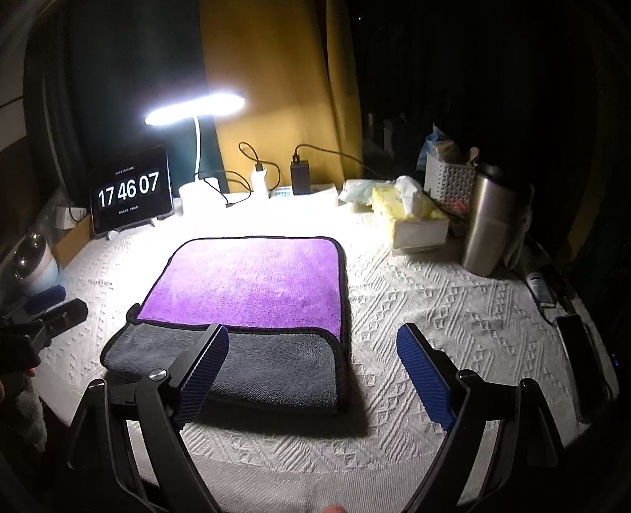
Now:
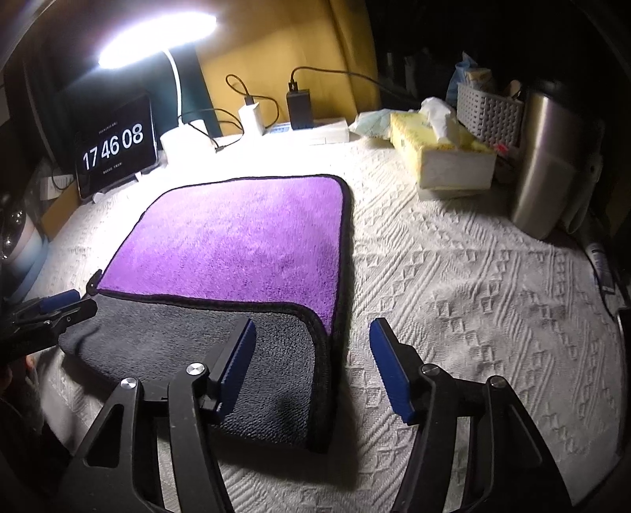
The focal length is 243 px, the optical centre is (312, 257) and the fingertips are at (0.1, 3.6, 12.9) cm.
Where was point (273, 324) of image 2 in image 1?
[304, 340]
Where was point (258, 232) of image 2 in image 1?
[280, 281]
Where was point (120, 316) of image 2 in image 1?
[173, 341]
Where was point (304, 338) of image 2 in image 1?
[325, 347]
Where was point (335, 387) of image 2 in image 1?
[346, 376]
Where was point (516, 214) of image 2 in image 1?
[465, 260]
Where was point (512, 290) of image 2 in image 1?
[458, 313]
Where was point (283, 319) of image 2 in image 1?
[310, 337]
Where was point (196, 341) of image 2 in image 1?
[249, 355]
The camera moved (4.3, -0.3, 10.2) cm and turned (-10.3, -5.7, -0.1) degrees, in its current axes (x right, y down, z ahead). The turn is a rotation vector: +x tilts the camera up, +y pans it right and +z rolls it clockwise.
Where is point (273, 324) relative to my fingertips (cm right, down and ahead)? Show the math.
In image 1: (304, 340)
Lens distortion: small
With the camera's turn undone = (304, 340) rotated by (10.3, 5.7, 0.1) degrees = (328, 294)
Parallax in x = 328 - 273 = 55 px
Pixels from centre = 328 - 312 = 16 px
Depth = (focal length * move right - pixels from centre * move ahead) / parallax = (243 * 4.3 - 16 * 10.2) / 55 = (1044.9 - 163.2) / 55 = 881.7 / 55 = 16.0 cm
Right of the camera ~ -2.6 cm
Down from the camera ~ 4.6 cm
Offset = (right, down, depth) - fingertips = (-2.6, 4.6, 16.0) - (0.1, 3.6, 12.9) = (-2.7, 1.0, 3.1) cm
Between the fingers? no
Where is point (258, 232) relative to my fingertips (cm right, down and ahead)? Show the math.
In image 1: (280, 281)
Lens distortion: small
With the camera's turn undone = (280, 281) rotated by (10.3, 5.7, 0.1) degrees = (304, 237)
Parallax in x = 304 - 258 = 46 px
Pixels from centre = 304 - 312 = -8 px
Depth = (focal length * move right - pixels from centre * move ahead) / parallax = (243 * 4.3 - (-8) * 10.2) / 46 = (1044.9 - (-81.6)) / 46 = 1126.5 / 46 = 24.5 cm
Right of the camera = (x - centre x) * depth / focal length = (258 - 312) * 24.5 / 243 = -5.4 cm
Down from the camera = (y - centre y) * depth / focal length = (232 - 257) * 24.5 / 243 = -2.5 cm
Offset = (right, down, depth) - fingertips = (-5.4, -2.5, 24.5) - (0.1, 3.6, 12.9) = (-5.5, -6.1, 11.6) cm
Between the fingers? no
